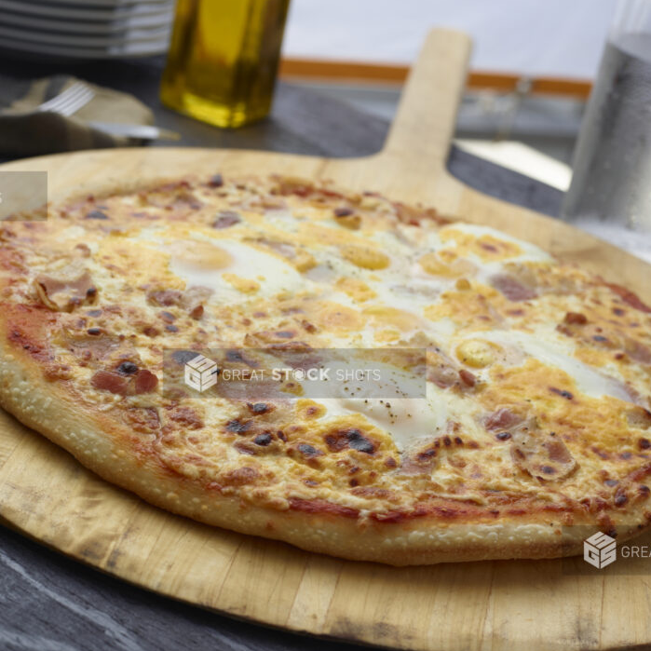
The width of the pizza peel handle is 0.035 m.
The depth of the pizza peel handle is 1.000 m.
